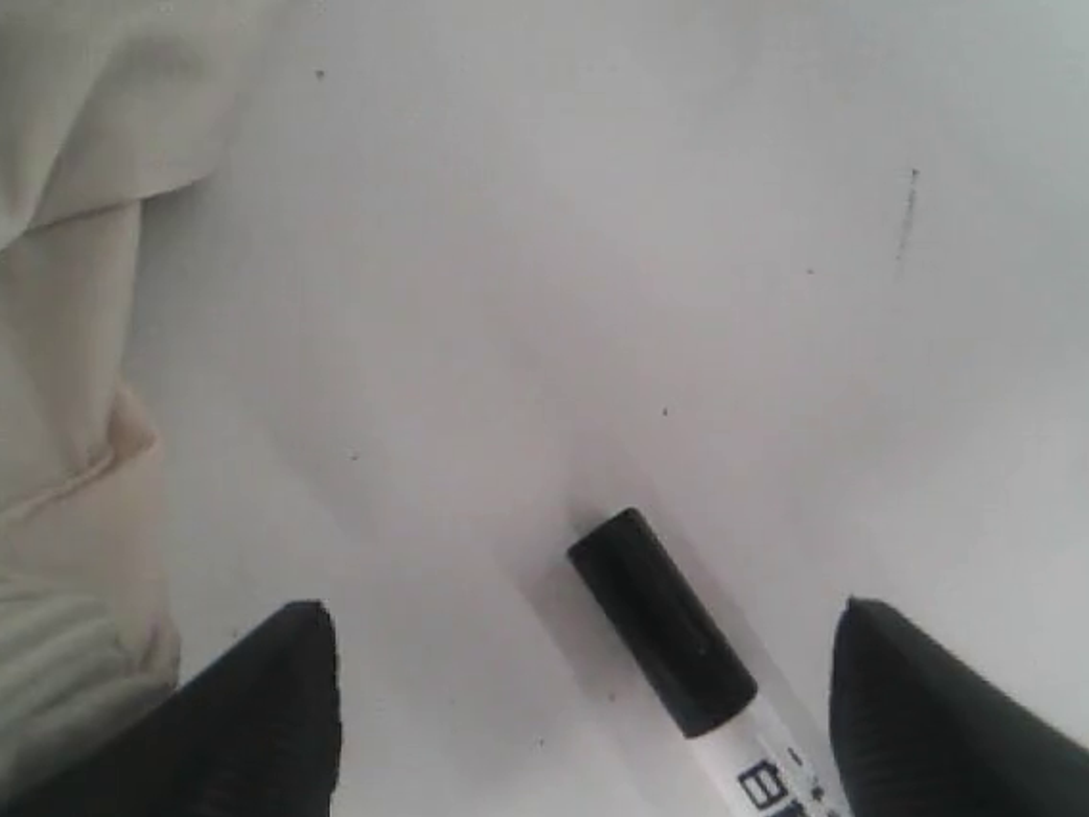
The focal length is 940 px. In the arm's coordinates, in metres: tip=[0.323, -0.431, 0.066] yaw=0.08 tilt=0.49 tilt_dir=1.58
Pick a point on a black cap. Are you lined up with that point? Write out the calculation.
Black cap: pixel (700, 679)
Spot straight below the gripper: (570, 630)
Error right in the picture ≈ 0.021 m
Error up in the picture ≈ -0.006 m
Picture right, in the arm's axes = (cos(yaw), sin(yaw)) = (cos(0.08), sin(0.08)) = (0.997, 0.080)
Picture up, in the arm's axes = (-sin(yaw), cos(yaw)) = (-0.080, 0.997)
Move = error right × picture right + error up × picture up = 0.021 × (0.997, 0.080) + (-0.006) × (-0.080, 0.997) = (0.021, -0.004) m
Goal = tip + move = (0.323, -0.431) + (0.021, -0.004) = (0.344, -0.435) m
Distance to move = √(0.021² + (-0.004)²) = 0.021 m
Lined up (within 0.02 m)? 0.021 ≥ 0.02, so no
